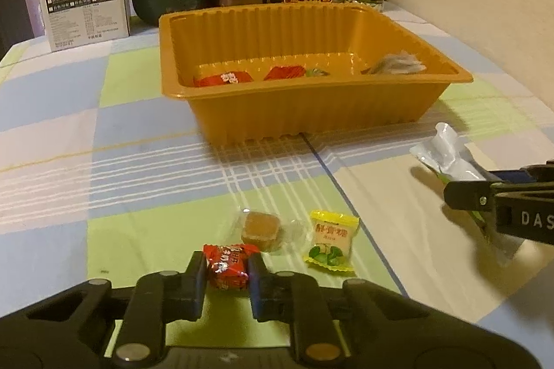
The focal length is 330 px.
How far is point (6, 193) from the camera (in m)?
0.222
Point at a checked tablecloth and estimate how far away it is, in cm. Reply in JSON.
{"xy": [33, 148], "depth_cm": 26.4}
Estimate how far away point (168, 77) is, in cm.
21.4
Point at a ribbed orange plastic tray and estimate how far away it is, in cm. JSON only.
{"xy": [306, 109], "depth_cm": 23.7}
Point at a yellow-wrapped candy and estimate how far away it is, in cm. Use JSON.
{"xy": [331, 242], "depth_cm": 17.8}
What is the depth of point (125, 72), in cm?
36.3
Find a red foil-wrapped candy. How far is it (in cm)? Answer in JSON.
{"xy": [227, 264], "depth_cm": 14.8}
